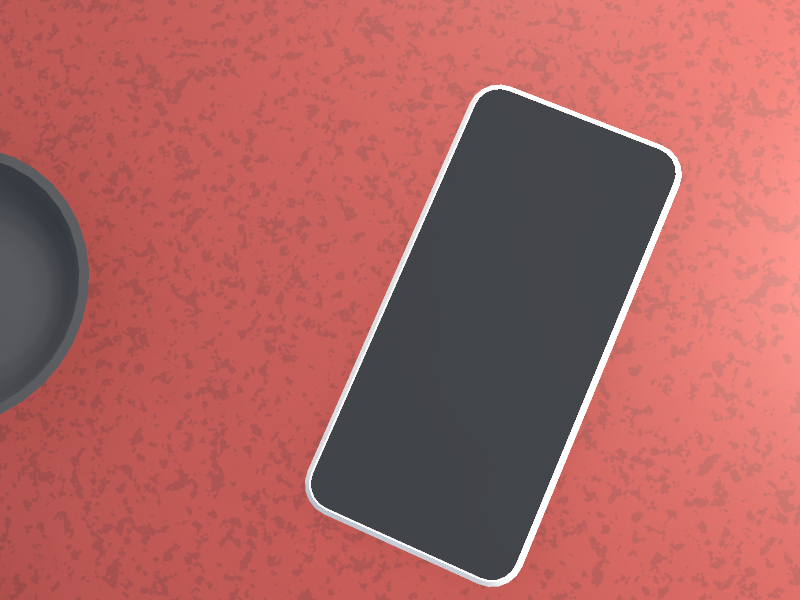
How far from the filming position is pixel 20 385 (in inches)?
13.29

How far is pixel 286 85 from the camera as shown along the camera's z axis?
0.364 m

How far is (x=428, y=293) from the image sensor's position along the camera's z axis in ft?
1.119

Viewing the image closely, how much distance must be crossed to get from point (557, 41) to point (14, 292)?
19.1 centimetres

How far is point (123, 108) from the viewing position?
36.7 cm

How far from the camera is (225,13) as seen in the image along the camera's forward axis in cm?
37.0

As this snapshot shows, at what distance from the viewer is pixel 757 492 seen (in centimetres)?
33.3

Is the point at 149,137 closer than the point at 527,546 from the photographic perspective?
No

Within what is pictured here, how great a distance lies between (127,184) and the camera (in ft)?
1.190

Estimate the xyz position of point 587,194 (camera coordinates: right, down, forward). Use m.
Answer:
(0.057, -0.032, 0.342)

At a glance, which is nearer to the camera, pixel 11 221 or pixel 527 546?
pixel 527 546

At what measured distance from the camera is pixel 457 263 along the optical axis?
34.2cm

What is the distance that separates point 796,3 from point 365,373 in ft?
0.591

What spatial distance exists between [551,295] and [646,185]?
45 mm

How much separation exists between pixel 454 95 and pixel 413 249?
2.13 inches

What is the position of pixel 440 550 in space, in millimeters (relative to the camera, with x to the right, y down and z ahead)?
(12, 74, 329)
